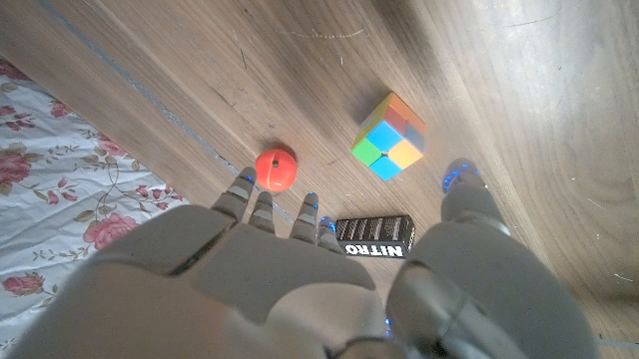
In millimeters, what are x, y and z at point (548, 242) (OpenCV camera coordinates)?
(278, 63, 276)

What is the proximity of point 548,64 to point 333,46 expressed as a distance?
0.169 m

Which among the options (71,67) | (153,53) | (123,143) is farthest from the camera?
(123,143)

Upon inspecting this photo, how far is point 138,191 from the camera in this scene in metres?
0.525

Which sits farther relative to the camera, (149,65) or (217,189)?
(217,189)

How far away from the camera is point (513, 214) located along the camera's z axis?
26.6cm

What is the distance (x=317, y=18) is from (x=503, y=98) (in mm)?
176

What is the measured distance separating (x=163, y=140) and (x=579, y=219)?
24.57 inches

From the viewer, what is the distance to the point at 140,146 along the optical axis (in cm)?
47.6

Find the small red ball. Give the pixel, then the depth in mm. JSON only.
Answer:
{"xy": [275, 169], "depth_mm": 301}

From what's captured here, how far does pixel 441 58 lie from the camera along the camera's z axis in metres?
0.188

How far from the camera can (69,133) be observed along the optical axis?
474 mm

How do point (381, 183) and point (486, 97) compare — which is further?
point (381, 183)

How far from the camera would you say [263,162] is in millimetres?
307

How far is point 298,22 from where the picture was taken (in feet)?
0.684

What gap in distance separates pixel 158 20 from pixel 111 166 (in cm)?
40.2

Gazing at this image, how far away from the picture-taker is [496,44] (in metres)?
0.170

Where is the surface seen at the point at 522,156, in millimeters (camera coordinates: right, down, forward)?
(195, -28, 218)
